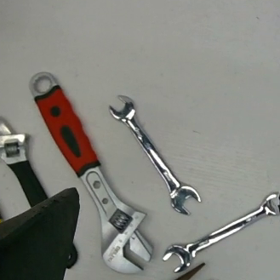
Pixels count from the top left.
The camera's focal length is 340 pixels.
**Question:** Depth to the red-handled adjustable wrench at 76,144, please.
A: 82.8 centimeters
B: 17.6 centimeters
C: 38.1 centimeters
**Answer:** C

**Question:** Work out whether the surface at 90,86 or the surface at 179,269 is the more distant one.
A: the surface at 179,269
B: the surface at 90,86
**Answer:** B

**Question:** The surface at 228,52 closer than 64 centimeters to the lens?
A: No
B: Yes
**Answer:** B

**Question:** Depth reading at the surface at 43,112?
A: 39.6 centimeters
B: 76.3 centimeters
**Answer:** A

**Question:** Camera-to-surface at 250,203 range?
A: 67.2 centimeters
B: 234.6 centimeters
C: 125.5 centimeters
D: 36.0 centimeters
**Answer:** D

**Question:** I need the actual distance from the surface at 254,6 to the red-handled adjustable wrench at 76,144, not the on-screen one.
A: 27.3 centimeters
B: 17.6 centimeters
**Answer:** A

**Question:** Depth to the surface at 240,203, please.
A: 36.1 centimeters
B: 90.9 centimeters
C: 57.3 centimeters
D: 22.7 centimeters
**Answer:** A

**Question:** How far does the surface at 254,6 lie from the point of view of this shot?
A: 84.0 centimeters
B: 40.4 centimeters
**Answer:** B

